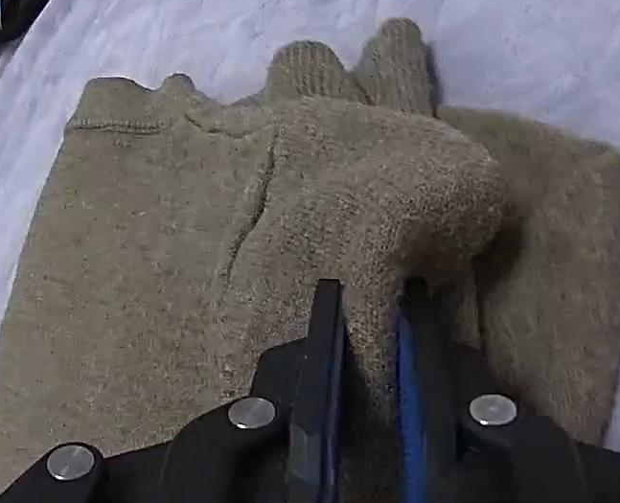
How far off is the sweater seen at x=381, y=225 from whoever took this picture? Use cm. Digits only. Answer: 11.5
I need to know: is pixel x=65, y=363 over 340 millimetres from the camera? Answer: no
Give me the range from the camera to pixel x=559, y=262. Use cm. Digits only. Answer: 11.9
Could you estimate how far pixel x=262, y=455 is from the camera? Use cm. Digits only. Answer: 8.1
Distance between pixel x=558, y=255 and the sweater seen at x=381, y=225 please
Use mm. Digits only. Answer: 40
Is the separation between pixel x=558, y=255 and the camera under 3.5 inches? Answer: no
